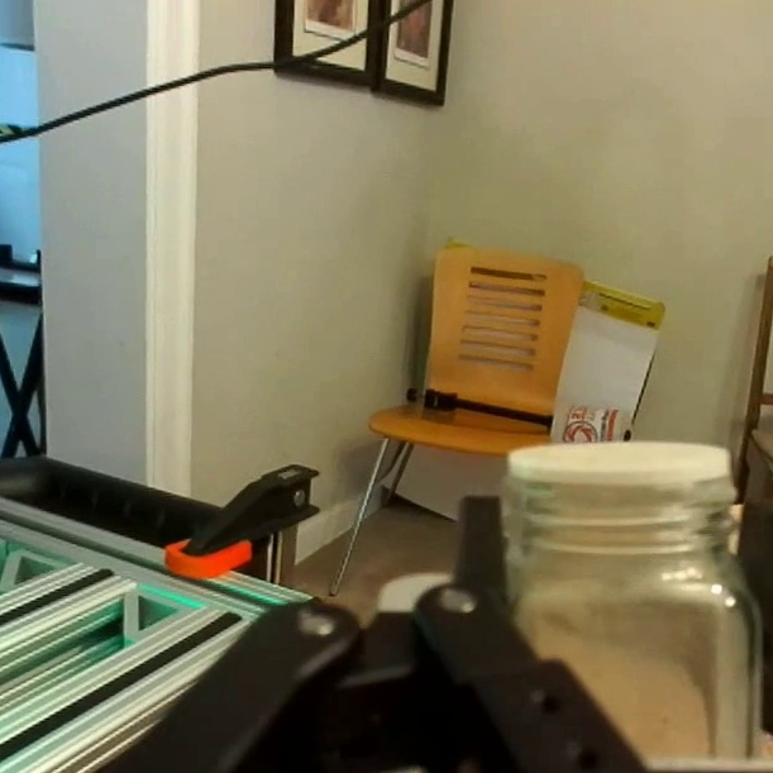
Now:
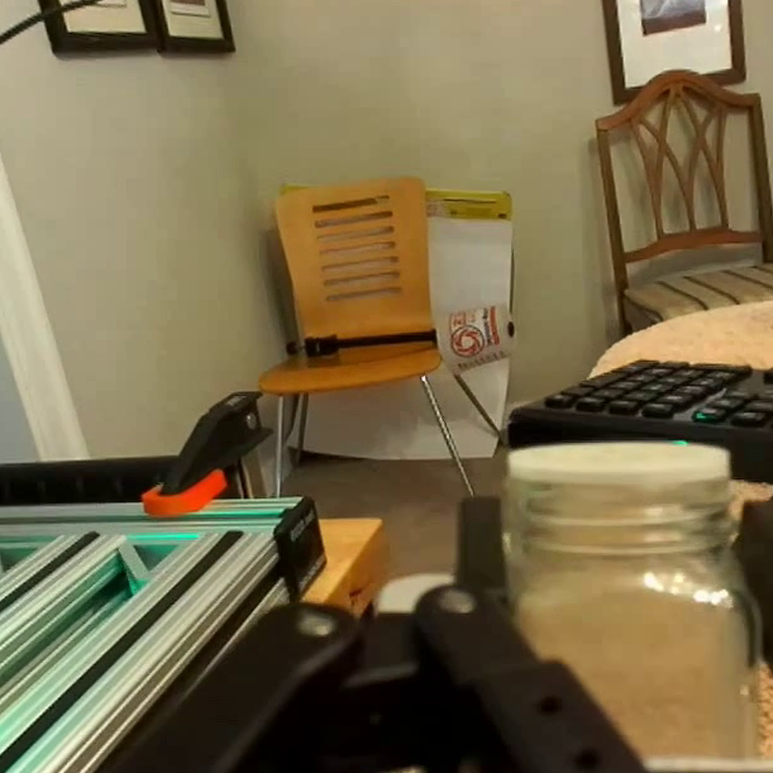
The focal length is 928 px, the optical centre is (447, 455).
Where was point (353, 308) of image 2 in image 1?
[481, 372]
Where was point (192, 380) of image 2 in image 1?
[310, 399]
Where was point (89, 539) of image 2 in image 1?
[103, 575]
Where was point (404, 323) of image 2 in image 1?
[525, 401]
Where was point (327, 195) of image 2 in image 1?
[488, 259]
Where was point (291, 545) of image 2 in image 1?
hidden
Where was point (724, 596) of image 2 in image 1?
moved
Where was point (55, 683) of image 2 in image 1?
[0, 728]
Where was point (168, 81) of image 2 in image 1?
[372, 119]
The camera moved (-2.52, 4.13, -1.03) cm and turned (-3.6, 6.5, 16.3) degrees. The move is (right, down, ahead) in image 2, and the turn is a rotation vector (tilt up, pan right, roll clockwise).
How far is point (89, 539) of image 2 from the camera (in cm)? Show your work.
Match in image 1: (103, 575)
Lens distortion: small
Corrected for the turn = (103, 575) rotated by (3.6, -6.5, -16.3) degrees = (25, 631)
Shift in y = 631 − 539 = 92 px
Pixels from centre = 631 − 455 = 176 px
Depth = (focal length × move down − pixels from centre × move ahead) ÷ shift = (928 × 4.13 − 176 × (-1.03)) ÷ 92 = (3832.64 − (-181.28)) ÷ 92 = 4013.92 ÷ 92 = 43.6 cm
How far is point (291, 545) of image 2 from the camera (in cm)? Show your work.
Match in image 1: hidden, so can't triangulate
Estimated depth ≈ 41.8 cm
